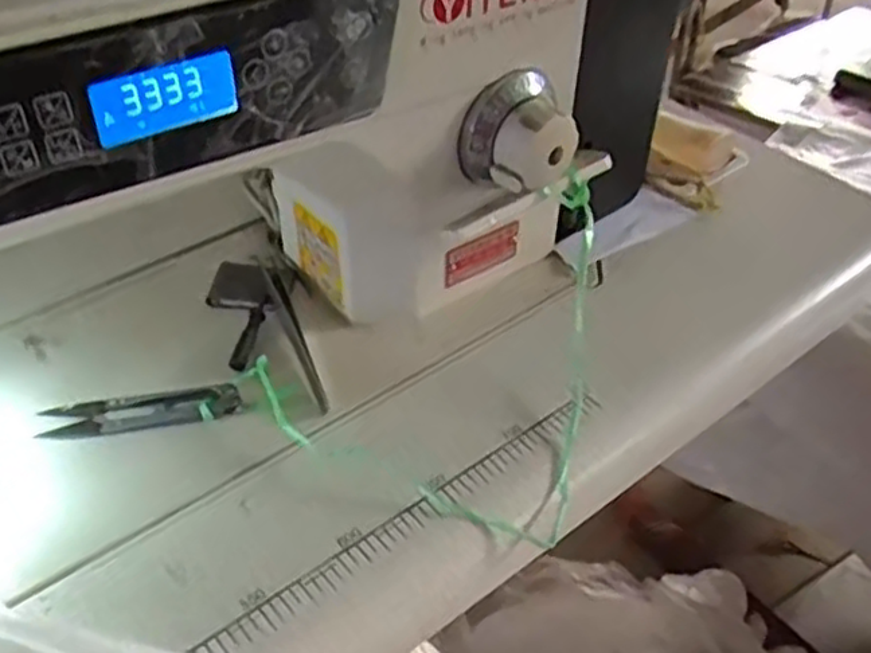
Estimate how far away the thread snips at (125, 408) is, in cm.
44.8
